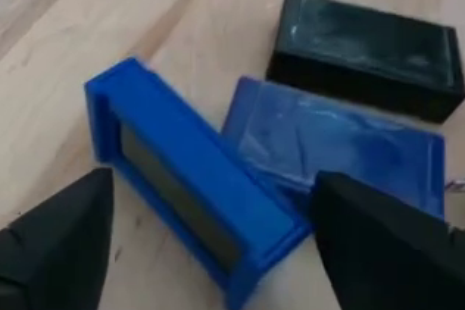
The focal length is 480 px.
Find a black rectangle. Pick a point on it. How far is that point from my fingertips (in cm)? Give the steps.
Where the fingertips would meet: at (211, 187), depth ≈ 10.9 cm
Black rectangle: at (368, 56), depth ≈ 15.3 cm
Forward = object depth - fingertip depth = 15.3 - 10.9 = 4.4 cm
Right of the fingertips ≈ 5.5 cm
Down from the fingertips ≈ -3.5 cm
Straight-line distance = sqrt(forward^2 + right^2 + down^2) = sqrt(4.4^2 + 5.5^2 + (-3.5)^2) = 7.9 cm
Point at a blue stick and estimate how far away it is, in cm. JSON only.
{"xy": [192, 184], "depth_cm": 10.2}
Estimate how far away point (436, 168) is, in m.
0.128
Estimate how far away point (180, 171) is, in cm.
10.3
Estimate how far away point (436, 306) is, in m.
0.063
